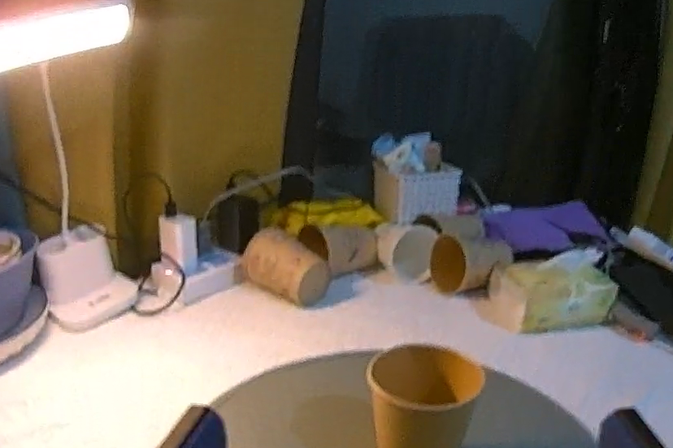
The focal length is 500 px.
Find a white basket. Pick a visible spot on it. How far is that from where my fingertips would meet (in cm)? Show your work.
Where the fingertips would meet: at (408, 409), depth ≈ 13.1 cm
White basket: at (404, 196), depth ≈ 65.2 cm
Ahead = object depth − fingertip depth = 65.2 − 13.1 = 52.1 cm
Right of the fingertips ≈ -0.6 cm
Down from the fingertips ≈ -14.5 cm
Total distance = √(ahead² + right² + down²) = √(52.1² + (-0.6)² + (-14.5)²) = 54.1 cm
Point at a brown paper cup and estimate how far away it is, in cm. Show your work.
Position in the image: (278, 262)
Opposite edges: (273, 293), (300, 242)
Span in the image = √((300 − 273)² + (293 − 242)²) = 58 px
Physical span ≈ 6.2 cm
Depth = focal length × physical span / span in the image = 500 × 6.2 / 58 = 53.4 cm
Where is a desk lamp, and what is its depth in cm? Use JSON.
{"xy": [88, 291], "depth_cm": 46.2}
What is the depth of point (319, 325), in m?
0.50
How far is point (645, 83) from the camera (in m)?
1.06
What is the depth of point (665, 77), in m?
1.01
